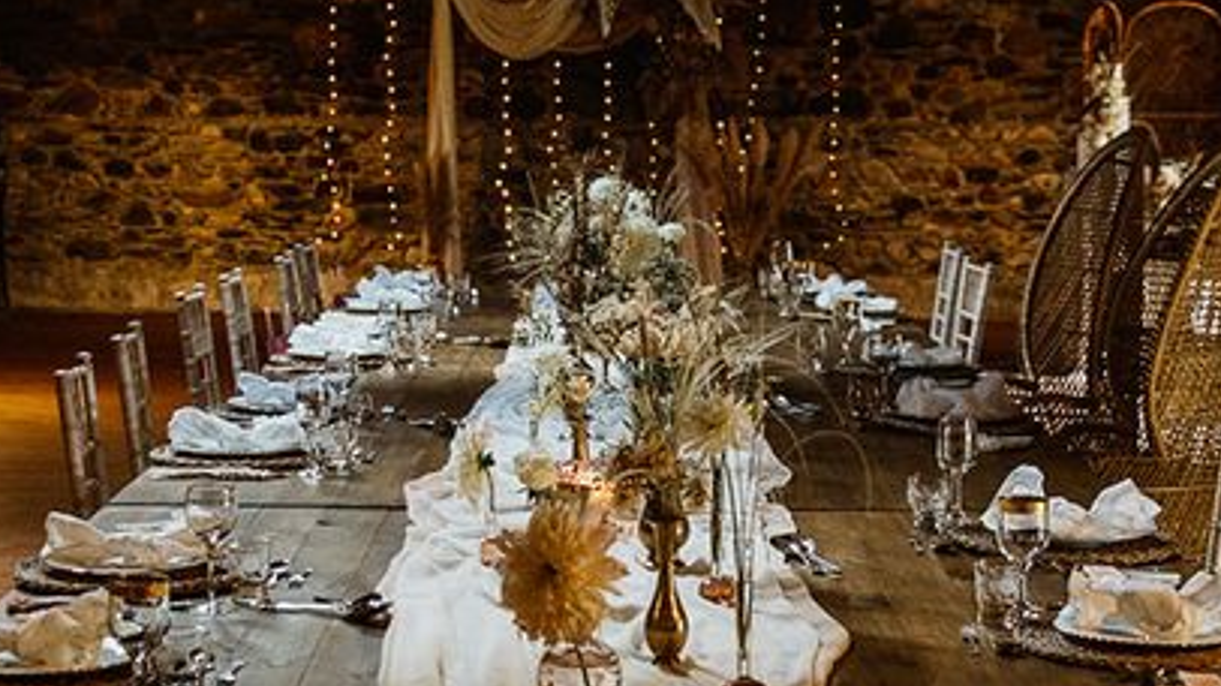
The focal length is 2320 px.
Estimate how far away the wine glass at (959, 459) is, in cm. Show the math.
Opposite edges: (956, 409), (956, 522)
Physical span ≈ 18.8 cm
Apparent span = 522 − 409 = 113 px
Distance from the camera = focal length × physical span / apparent span = 2320 × 18.8 / 113 = 386.0 cm
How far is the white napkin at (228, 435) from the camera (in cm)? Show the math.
Opposite edges: (167, 429), (306, 440)
Physical span ≈ 28.9 cm
Apparent span = √((306 − 167)² + (440 − 429)²) = 139 px
Distance from the camera = focal length × physical span / apparent span = 2320 × 28.9 / 139 = 482.4 cm
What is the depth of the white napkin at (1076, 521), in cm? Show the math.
Opposite edges: (989, 505), (1159, 531)
Physical span ≈ 28.8 cm
Apparent span = √((1159 − 989)² + (531 − 505)²) = 172 px
Distance from the camera = focal length × physical span / apparent span = 2320 × 28.8 / 172 = 388.5 cm
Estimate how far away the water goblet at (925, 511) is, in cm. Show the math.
Opposite edges: (925, 475), (933, 551)
Physical span ≈ 13.1 cm
Apparent span = √((933 − 925)² + (551 − 475)²) = 76 px
Distance from the camera = focal length × physical span / apparent span = 2320 × 13.1 / 76 = 399.9 cm
